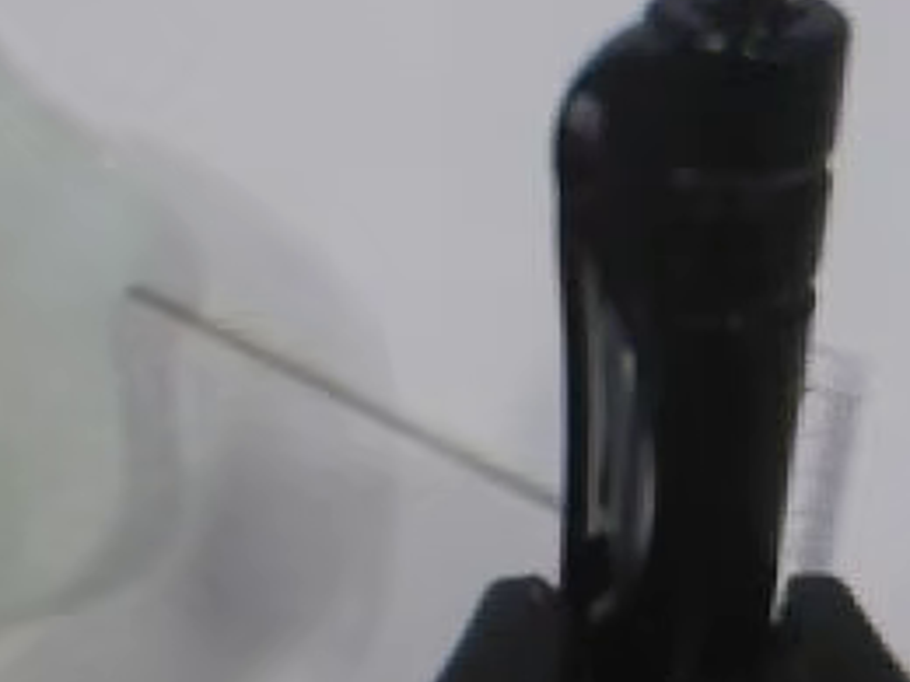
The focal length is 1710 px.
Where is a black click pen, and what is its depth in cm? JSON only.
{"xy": [701, 117], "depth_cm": 9.1}
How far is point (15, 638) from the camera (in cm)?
32.5
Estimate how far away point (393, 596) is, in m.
0.338
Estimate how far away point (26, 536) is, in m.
0.307
